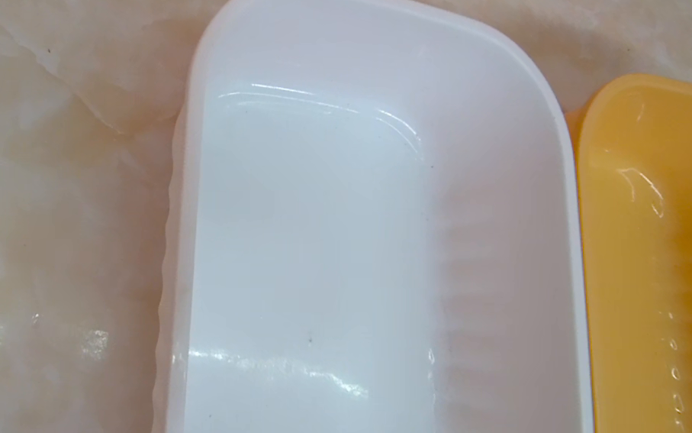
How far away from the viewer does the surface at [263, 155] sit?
0.236 m
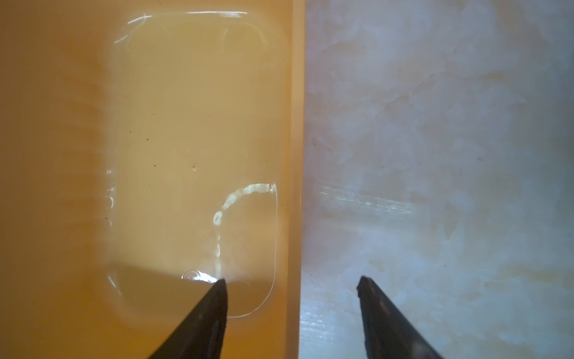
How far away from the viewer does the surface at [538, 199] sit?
0.141 m
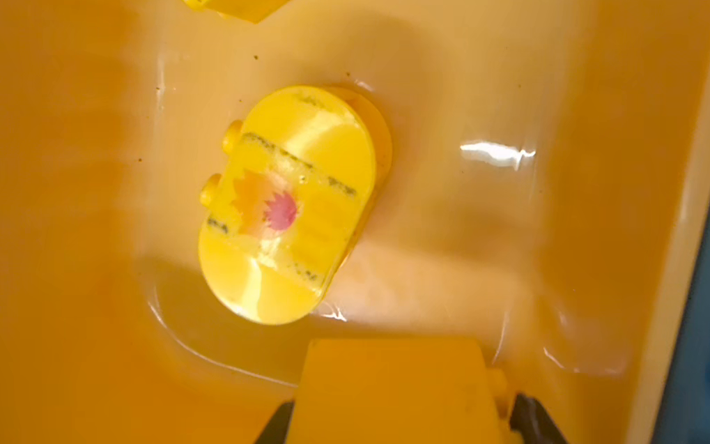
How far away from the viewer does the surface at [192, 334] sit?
0.182 m
